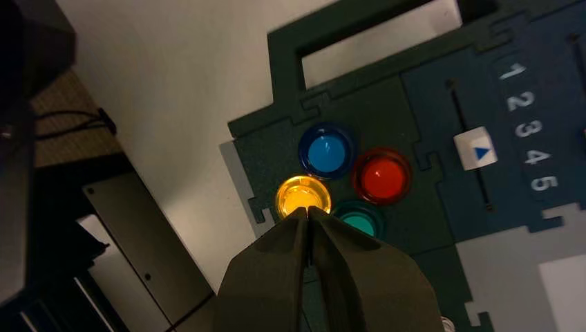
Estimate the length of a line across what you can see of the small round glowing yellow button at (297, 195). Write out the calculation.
Physical span ≈ 3.3 cm
Edges: (275, 198), (329, 192)
Span in the image = √((329 - 275)² + (198 - 192)²) = 54 px
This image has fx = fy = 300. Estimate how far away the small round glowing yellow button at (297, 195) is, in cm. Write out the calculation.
Distance = focal length · physical span / span in the image = 300 · 3.3 / 54 = 18.3 cm
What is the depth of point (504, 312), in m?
0.168
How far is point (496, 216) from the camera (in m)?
0.161
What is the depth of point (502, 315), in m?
0.169
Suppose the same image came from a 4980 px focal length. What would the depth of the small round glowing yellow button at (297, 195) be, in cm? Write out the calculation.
Distance = focal length · physical span / span in the image = 4980 · 3.3 / 54 = 304.3 cm
